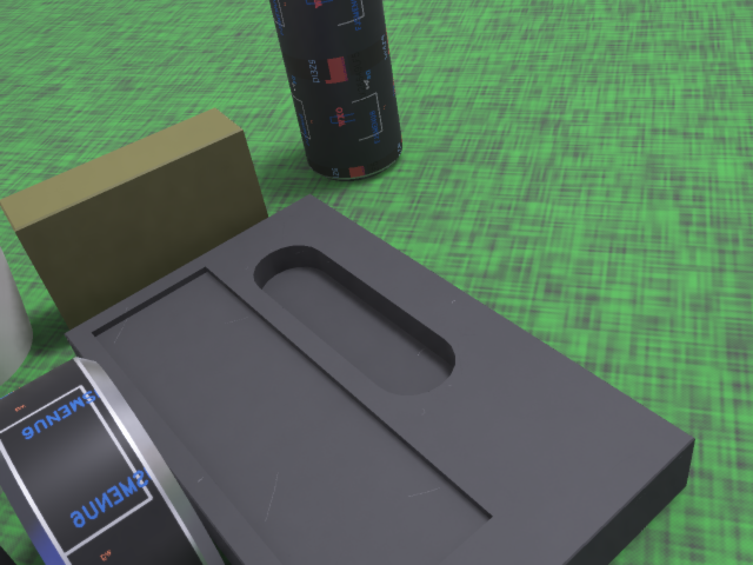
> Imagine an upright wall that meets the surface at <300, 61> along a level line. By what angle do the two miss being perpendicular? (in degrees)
90°.
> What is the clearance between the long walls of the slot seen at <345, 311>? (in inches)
1.2 in.
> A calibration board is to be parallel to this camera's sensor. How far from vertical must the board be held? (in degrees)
40°.
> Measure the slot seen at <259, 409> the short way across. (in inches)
2.1 in.
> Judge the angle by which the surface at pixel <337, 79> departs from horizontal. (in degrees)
90°.
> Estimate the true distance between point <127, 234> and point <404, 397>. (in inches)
5.9 in.
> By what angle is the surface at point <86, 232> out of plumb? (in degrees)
0°.
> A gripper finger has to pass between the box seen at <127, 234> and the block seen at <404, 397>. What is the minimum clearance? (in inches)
0.5 in.
